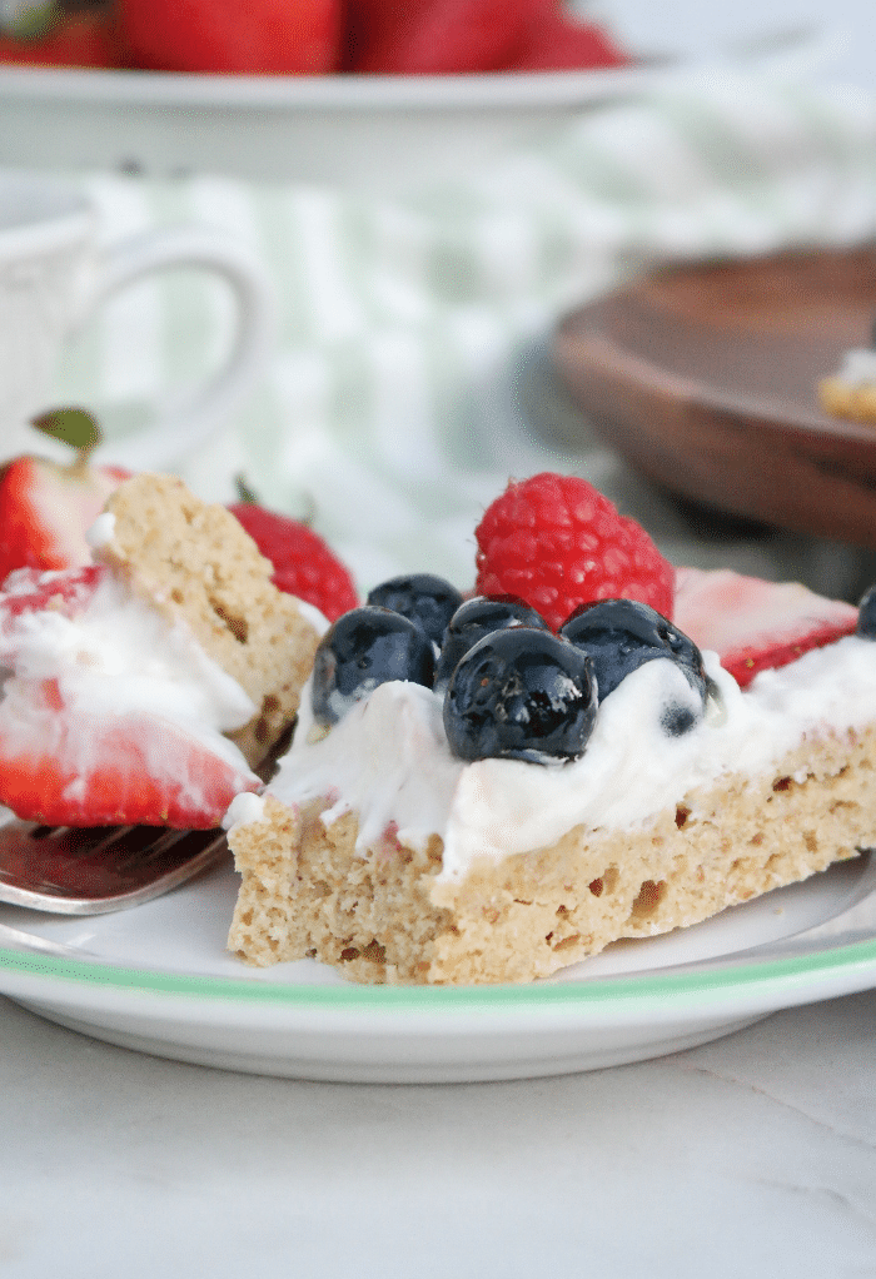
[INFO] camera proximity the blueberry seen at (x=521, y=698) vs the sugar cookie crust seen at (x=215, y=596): The blueberry
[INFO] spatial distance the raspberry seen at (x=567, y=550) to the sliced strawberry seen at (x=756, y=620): 1in
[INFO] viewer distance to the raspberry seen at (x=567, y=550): 11in
